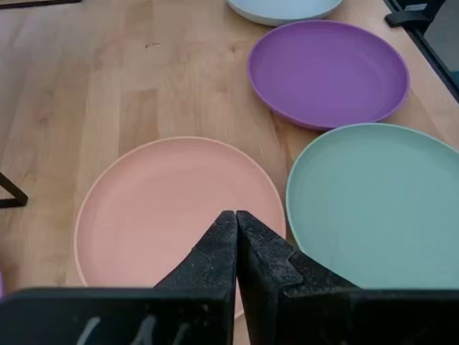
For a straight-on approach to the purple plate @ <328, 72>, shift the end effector 148 millimetres right and 45 millimetres up.
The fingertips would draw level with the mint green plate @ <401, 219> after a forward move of 174 millimetres.
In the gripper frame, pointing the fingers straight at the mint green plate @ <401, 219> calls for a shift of 178 millimetres right and 88 millimetres down.
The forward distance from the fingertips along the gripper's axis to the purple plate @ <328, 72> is 338 millimetres.
